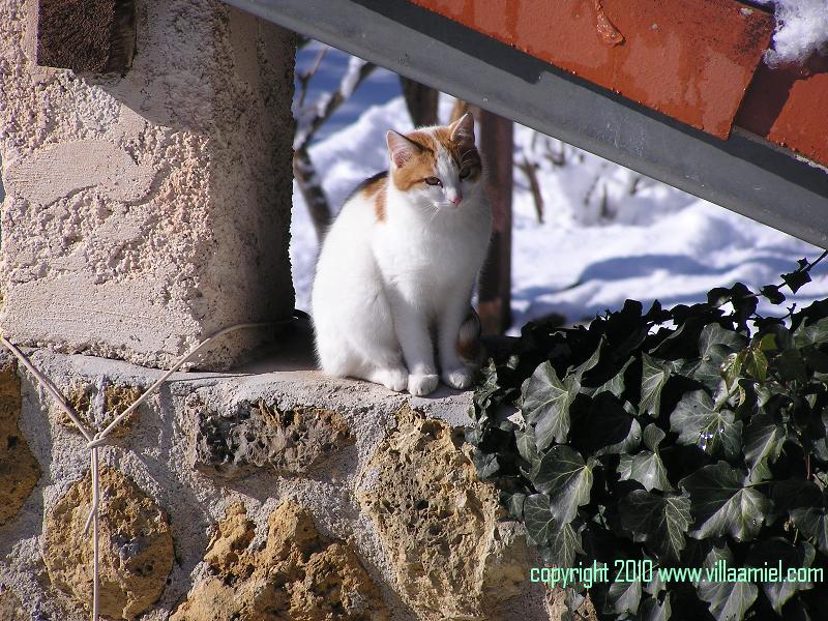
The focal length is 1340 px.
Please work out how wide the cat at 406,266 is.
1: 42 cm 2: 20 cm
2: 20 cm
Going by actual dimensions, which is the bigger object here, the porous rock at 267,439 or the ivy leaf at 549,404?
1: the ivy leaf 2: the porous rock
2: the porous rock
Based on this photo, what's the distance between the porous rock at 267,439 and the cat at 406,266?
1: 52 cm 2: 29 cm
2: 29 cm
